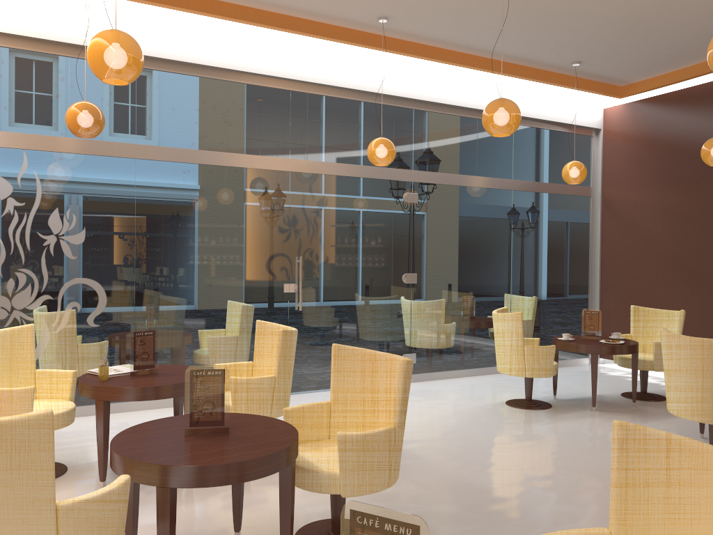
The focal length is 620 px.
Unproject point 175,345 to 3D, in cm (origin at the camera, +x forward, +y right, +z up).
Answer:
(631, -185, -79)

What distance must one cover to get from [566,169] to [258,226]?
12.6ft

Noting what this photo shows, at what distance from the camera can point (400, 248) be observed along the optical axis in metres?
7.59

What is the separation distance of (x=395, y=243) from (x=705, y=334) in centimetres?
408

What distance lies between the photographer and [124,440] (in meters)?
2.87

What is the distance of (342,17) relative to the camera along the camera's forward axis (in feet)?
20.7

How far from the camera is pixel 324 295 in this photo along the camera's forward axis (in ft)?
23.3

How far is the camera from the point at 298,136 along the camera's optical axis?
22.7ft

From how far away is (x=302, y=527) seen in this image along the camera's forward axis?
11.5 feet

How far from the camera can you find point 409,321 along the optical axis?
7.68m

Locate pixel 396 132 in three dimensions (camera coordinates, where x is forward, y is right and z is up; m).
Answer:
(7.54, 0.49, 1.64)

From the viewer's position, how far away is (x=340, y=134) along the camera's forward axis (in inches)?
282

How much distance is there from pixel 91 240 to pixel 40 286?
2.01 feet

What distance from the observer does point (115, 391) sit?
4.04m

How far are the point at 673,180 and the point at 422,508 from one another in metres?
6.35

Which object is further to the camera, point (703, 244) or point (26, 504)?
point (703, 244)

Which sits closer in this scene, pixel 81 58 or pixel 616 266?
pixel 81 58

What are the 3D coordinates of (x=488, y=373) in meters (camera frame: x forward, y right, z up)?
(8.29, 1.77, -1.42)

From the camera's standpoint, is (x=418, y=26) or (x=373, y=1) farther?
(x=418, y=26)

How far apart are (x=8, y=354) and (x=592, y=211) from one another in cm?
779

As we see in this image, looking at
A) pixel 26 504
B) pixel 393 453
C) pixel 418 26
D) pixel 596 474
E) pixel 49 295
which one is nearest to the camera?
pixel 26 504

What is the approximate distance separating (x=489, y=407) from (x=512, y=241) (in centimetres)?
281

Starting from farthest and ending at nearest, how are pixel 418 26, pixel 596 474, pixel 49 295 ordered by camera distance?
pixel 418 26 → pixel 49 295 → pixel 596 474
